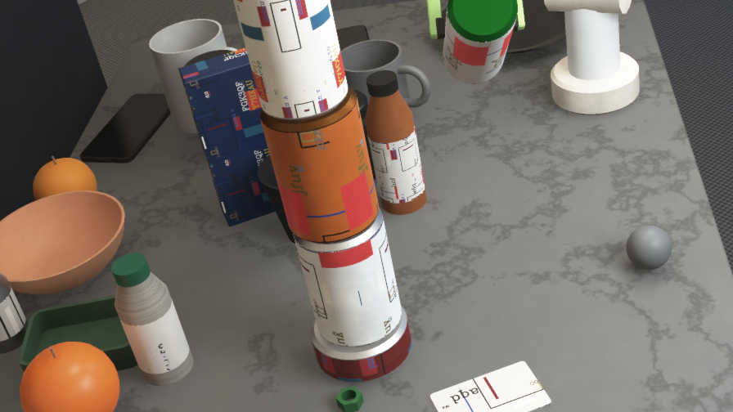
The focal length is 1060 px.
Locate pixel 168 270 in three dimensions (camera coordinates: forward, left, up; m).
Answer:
(1.081, 0.202, -0.066)

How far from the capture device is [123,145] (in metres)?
1.295

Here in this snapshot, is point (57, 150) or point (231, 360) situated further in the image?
point (57, 150)

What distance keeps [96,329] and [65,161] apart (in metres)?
0.241

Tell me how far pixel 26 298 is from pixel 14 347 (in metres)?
0.078

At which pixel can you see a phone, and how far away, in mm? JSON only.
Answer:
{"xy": [128, 129], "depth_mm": 1326}

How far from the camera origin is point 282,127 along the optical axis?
2.523 feet

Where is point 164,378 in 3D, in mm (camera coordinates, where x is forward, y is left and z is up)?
(937, 179, -152)

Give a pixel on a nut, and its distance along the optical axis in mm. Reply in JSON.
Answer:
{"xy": [349, 395], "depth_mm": 887}

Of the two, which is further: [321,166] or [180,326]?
[180,326]

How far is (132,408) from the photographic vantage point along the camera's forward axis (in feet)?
3.035

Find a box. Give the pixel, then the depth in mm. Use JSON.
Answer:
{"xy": [230, 132], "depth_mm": 1069}

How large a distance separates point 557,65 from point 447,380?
18.77 inches

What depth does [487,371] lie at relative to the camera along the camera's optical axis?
34.96 inches

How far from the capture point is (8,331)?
1008 mm

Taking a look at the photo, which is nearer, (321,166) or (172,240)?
(321,166)

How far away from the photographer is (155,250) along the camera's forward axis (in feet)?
3.658

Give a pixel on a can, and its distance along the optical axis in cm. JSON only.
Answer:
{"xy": [324, 172], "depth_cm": 78.5}

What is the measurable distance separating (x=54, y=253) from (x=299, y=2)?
1.784ft

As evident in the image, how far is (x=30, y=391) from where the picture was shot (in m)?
0.869

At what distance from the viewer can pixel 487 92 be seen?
4.149 ft
